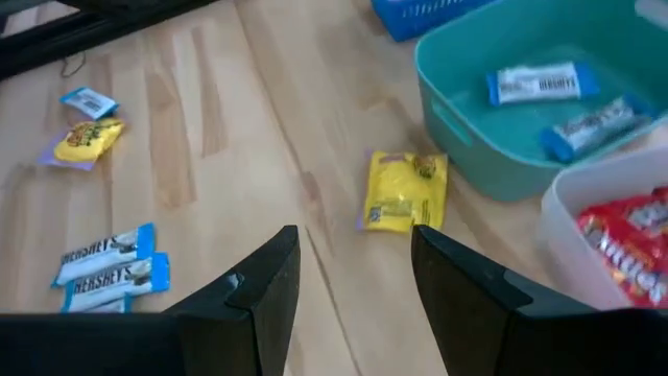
Q: If a vertical crop line were drawn between the blue-white packet at pixel 557,81 and the yellow packet at pixel 404,203, which side, right or left, should you keep to retain the yellow packet at pixel 404,203?
A: Left.
Q: Which way in the image would the blue-white packet at pixel 557,81 need to slide to cover the yellow candy at pixel 91,136, left or right?
A: Left.
Q: Splitting the picture with one vertical line so the yellow packet at pixel 404,203 and the yellow candy at pixel 91,136 land on different sides, which side gets the yellow packet at pixel 404,203: right or left?
A: Right.
Q: Measuring distance in pixels from the image's bottom edge, which of the yellow packet at pixel 404,203 or the blue-white packet at pixel 557,81 is closer?
A: The yellow packet.
Q: Pushing the teal bin at pixel 518,31 from its right side in the image, would it travel toward the edge or the middle of the photo?
A: The middle.
